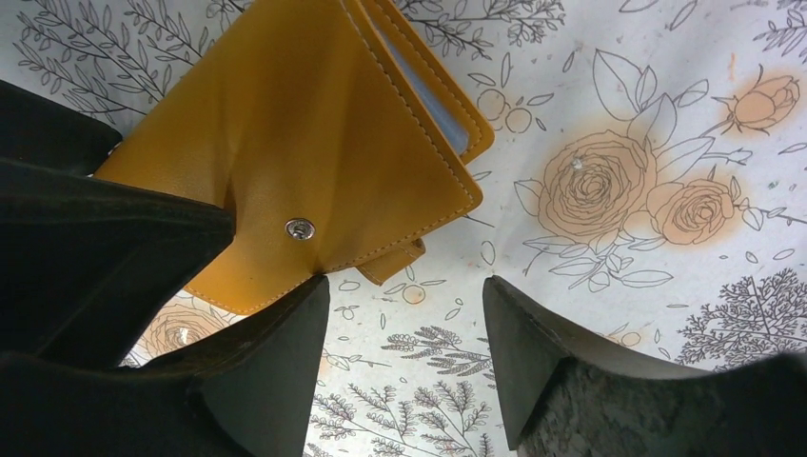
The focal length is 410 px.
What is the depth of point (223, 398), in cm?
6.5
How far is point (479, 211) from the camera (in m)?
0.15
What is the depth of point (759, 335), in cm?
17.8
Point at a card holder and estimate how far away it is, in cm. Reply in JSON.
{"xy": [318, 130], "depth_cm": 10.5}
